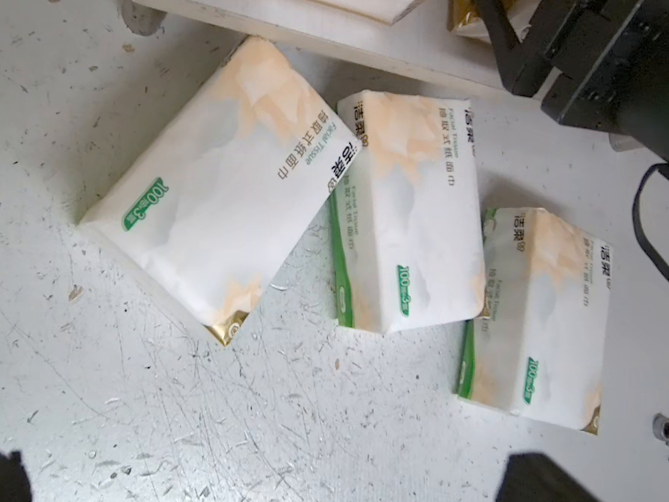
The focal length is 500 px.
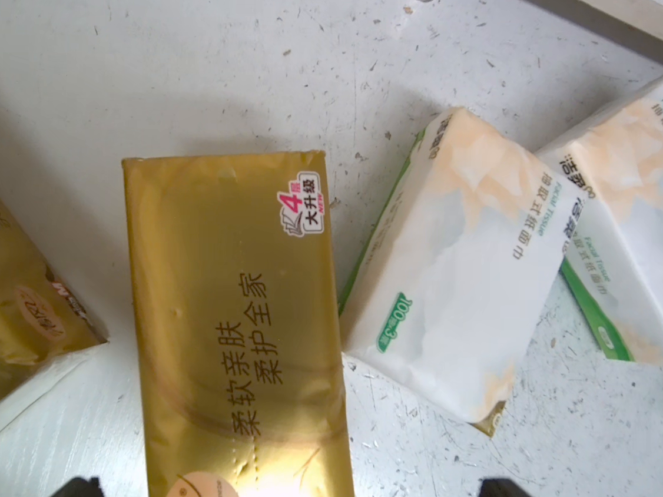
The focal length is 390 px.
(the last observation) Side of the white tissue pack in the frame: right.
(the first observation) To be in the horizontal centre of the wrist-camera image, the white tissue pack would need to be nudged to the right.
